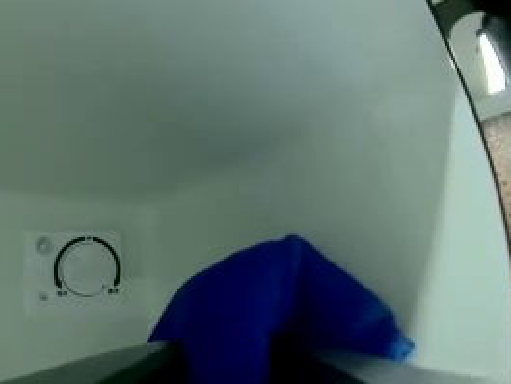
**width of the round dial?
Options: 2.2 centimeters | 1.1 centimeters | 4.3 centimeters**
4.3 centimeters

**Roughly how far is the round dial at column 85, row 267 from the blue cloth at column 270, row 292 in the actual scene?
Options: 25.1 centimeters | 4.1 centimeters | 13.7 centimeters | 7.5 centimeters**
13.7 centimeters

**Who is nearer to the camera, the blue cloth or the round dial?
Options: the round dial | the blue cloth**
the blue cloth

